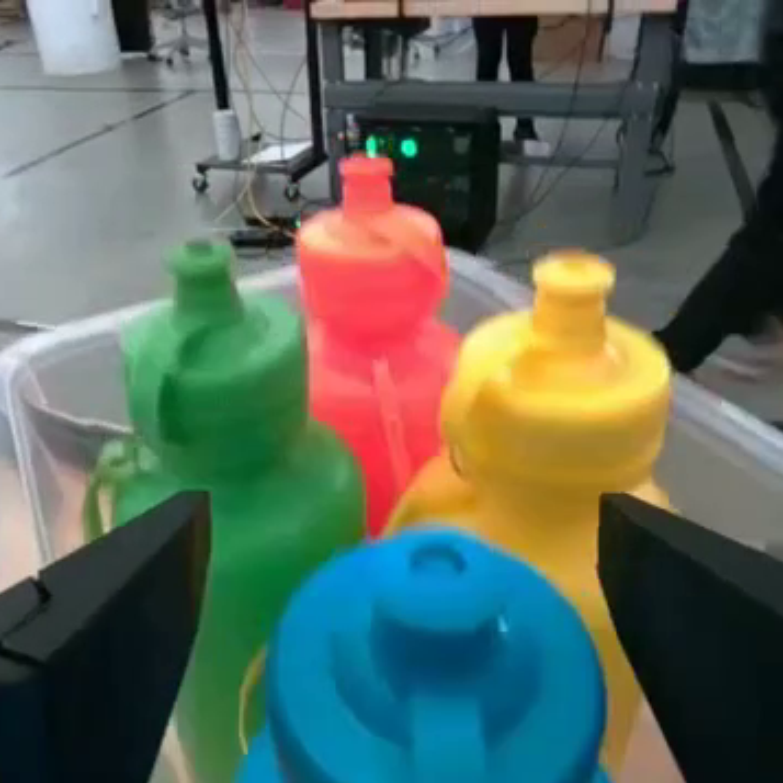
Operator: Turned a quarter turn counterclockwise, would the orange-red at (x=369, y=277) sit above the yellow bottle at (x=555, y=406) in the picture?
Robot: no
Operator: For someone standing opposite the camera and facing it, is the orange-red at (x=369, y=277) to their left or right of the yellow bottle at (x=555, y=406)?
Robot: right
